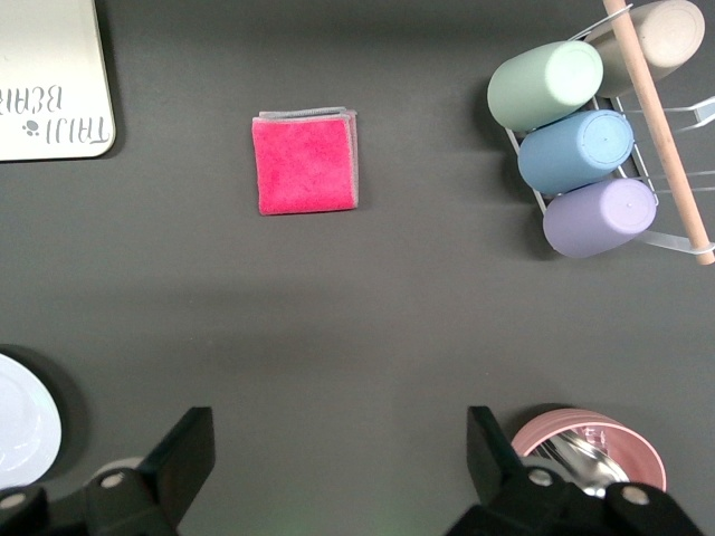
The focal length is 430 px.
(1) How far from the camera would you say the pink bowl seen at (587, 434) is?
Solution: 56.4 centimetres.
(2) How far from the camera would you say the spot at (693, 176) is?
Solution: 52.9 centimetres.
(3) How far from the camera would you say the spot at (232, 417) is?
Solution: 61.2 centimetres.
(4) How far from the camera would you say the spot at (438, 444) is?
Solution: 61.5 centimetres.
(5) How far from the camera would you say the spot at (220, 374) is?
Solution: 59.9 centimetres.
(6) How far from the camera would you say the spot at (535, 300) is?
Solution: 56.9 centimetres.
